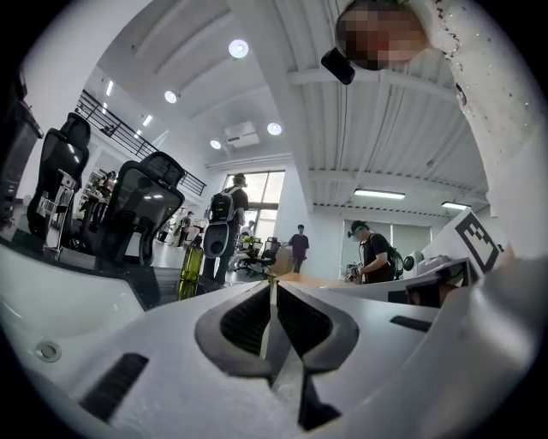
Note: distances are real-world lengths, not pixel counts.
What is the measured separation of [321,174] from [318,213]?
1.794 metres

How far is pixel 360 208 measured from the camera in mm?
4061

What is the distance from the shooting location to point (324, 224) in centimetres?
424.6

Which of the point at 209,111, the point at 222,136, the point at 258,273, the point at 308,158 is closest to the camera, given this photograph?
the point at 308,158

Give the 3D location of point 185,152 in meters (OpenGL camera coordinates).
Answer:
(-4.285, 3.182, -5.077)

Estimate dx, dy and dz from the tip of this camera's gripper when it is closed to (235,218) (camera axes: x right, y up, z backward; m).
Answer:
(-0.516, 0.056, -1.539)

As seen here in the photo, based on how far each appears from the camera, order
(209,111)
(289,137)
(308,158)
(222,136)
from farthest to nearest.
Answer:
(222,136) > (209,111) > (308,158) > (289,137)

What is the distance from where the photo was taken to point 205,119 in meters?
4.504

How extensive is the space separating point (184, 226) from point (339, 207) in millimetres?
6382

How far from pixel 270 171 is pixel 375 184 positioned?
4308 millimetres

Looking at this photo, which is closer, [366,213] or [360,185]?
[360,185]

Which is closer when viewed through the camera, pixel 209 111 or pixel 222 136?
pixel 209 111

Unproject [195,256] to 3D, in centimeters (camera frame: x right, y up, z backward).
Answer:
(-25.1, -12.2, -36.5)

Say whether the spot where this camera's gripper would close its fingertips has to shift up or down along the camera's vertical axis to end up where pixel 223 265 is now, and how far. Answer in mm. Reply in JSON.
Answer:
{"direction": "down", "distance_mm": 559}

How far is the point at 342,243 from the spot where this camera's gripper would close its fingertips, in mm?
4453

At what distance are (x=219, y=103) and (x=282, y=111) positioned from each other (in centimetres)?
443.9

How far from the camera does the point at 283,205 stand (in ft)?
15.800

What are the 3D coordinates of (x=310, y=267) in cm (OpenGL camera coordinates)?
(114.2, -158.8, -390.4)

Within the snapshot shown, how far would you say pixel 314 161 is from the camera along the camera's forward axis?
2.758 m

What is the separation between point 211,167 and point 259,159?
3063 millimetres

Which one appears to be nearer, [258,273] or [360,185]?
[360,185]

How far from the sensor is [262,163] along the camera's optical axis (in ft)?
18.644

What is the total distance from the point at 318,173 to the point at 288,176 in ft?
7.815

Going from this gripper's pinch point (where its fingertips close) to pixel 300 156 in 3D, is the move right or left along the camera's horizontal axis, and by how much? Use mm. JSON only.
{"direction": "right", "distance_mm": 491}

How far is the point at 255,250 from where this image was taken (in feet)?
11.945

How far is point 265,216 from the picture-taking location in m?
5.033

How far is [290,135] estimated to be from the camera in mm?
1877
